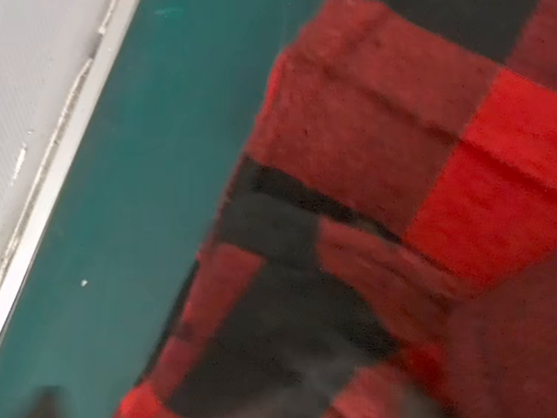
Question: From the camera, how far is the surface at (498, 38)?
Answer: approx. 0.101 m

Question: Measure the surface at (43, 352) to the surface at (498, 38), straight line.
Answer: approx. 0.169 m

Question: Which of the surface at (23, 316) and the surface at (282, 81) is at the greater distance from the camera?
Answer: the surface at (23, 316)

